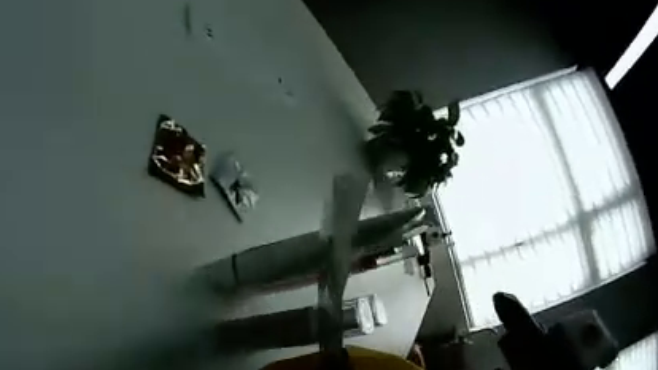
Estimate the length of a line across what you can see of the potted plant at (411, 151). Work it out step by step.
Real span ≈ 30.3 cm
Edge pixels: (401, 187), (426, 104)
Span in pixels = √((426 - 401)² + (187 - 104)²) = 87 px
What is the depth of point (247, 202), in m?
0.354
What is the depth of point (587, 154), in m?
2.139
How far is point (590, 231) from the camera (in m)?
2.071
